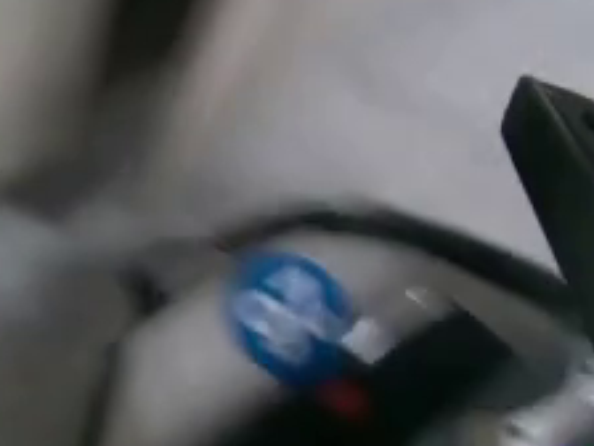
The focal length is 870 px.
Query: Which one is more distant from the lens: the spot at pixel <186, 423> or the spot at pixel <306, 112>?
Result: the spot at pixel <306, 112>
Query: I'd like the distance from the camera to the spot at pixel <104, 261>.
Result: 851 mm
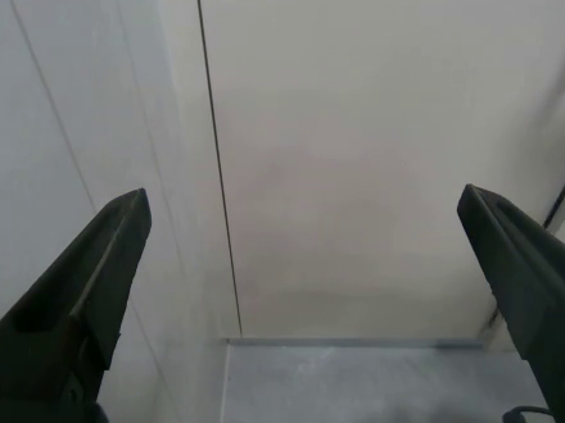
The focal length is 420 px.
Query: Which one is more distant from the lens: the spot at pixel <509, 109> or the spot at pixel <121, 91>?
Result: the spot at pixel <509, 109>
Query: I'd like the distance from the camera to the spot at pixel <373, 276>.
Result: 573 mm
